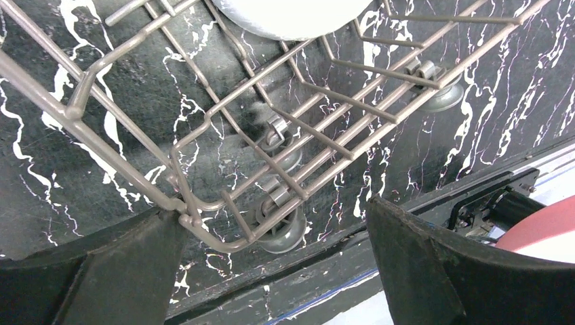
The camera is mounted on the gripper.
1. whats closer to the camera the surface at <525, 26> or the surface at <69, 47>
the surface at <69, 47>
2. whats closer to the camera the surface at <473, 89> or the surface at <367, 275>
the surface at <473, 89>
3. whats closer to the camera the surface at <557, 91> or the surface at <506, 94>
the surface at <506, 94>
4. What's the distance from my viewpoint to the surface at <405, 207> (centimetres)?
approx. 36.4cm
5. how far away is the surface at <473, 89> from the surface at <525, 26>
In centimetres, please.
approx. 8.3cm
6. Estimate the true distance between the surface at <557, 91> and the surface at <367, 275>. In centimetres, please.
approx. 37.0cm
